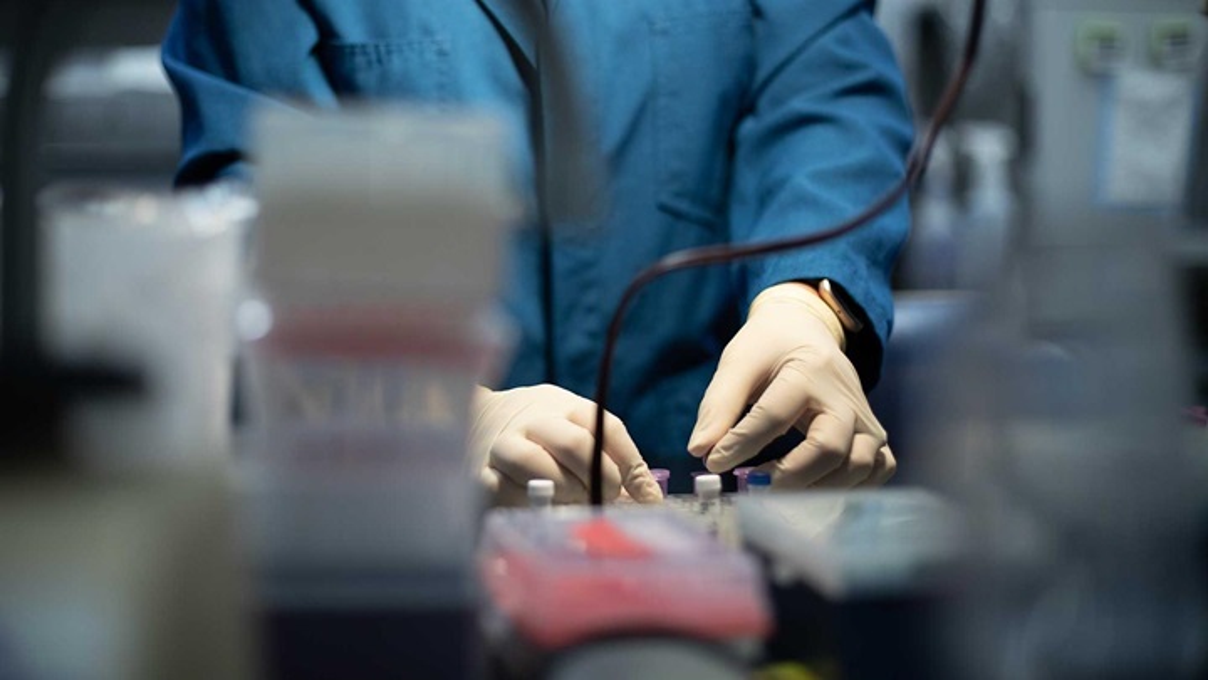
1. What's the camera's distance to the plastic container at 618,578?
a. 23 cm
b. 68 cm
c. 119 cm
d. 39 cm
b.
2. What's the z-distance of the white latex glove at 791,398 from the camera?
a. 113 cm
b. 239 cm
a.
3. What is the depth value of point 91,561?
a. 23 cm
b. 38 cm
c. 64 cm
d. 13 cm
c.
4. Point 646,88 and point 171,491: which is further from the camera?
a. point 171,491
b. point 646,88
b.
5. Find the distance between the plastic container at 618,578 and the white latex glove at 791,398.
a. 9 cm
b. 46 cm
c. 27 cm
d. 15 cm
b.
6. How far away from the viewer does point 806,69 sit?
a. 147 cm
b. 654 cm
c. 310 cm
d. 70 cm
a.
